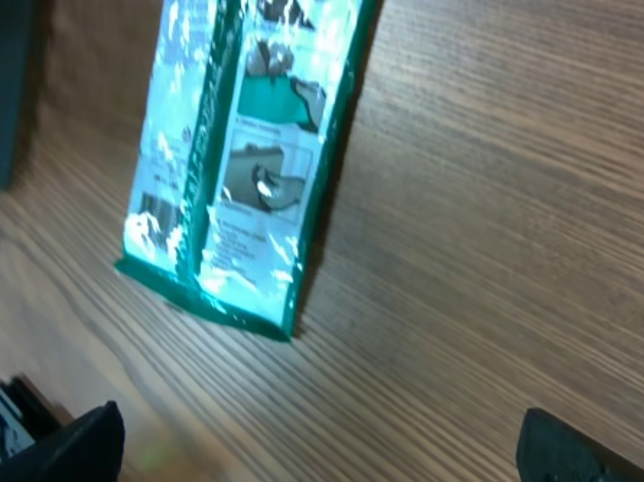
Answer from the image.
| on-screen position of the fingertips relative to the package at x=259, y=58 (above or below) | below |
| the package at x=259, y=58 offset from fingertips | 3 cm to the left, 7 cm up, 19 cm forward |
